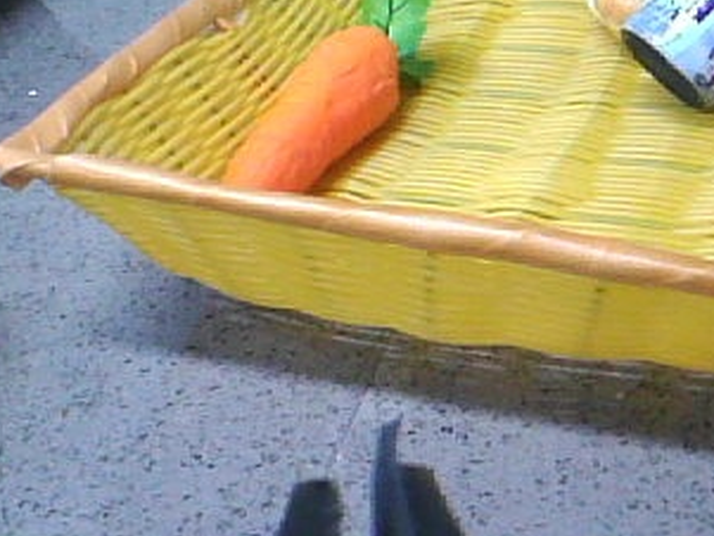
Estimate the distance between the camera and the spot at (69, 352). approximately 39.1 cm
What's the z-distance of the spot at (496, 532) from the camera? approximately 31.6 cm
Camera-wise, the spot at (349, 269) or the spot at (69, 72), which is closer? the spot at (349, 269)
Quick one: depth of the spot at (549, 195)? approximately 43.2 cm
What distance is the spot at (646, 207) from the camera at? approximately 42.3 cm
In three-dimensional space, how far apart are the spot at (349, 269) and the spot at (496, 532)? approximately 8.2 cm
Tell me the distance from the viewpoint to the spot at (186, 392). approximately 37.0 cm
